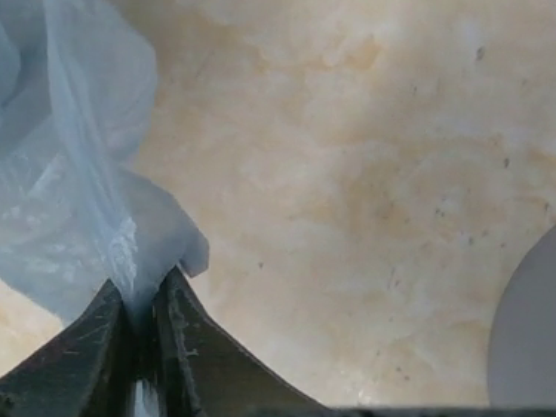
**Quick one: the spot at pixel 242,383 or the spot at pixel 438,153, which is farther out from the camera?
[A] the spot at pixel 438,153 [B] the spot at pixel 242,383**
A

**From the camera, how far is the spot at pixel 460,27?
[A] 34.3 centimetres [B] 58.6 centimetres**
A

**What's the range from the camera to the spot at pixel 426,67?
[A] 74.4 centimetres [B] 34.2 centimetres**
B

**Compute the depth of the spot at pixel 371,192 in camera coordinates.
[A] 34.1 centimetres [B] 16.7 centimetres [C] 4.0 centimetres [D] 8.2 centimetres**
A

**Depth of the spot at pixel 513,273 from the viewer?
[A] 34.2 centimetres [B] 70.0 centimetres [C] 292.0 centimetres [D] 142.9 centimetres**
A

**How far is the spot at pixel 203,407 from where the picture was taken?
[A] 12.3 centimetres [B] 7.1 centimetres [C] 21.4 centimetres [D] 37.2 centimetres**
B

